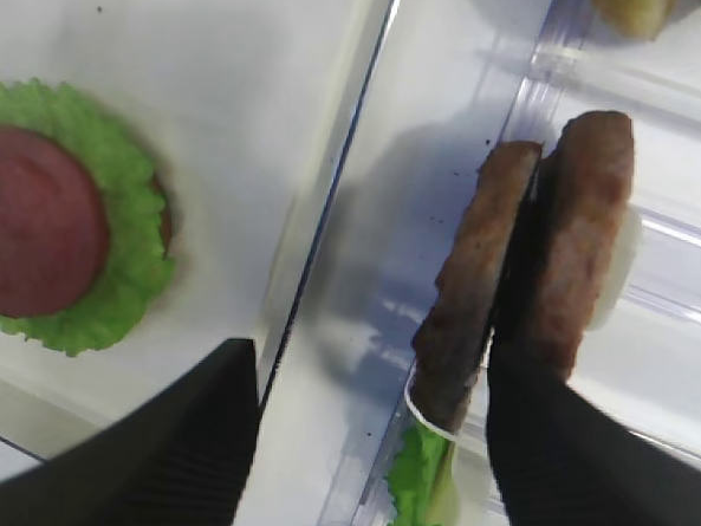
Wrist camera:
State whether the patty located at x=53, y=223 appears left or right of the gripper. Reply in plain English.
=> To line up with the patty located at x=53, y=223, the gripper must shift left.
depth of the patty located at x=53, y=223
Reply in plain English.
=> The distance from the camera to the patty located at x=53, y=223 is 239 millimetres.
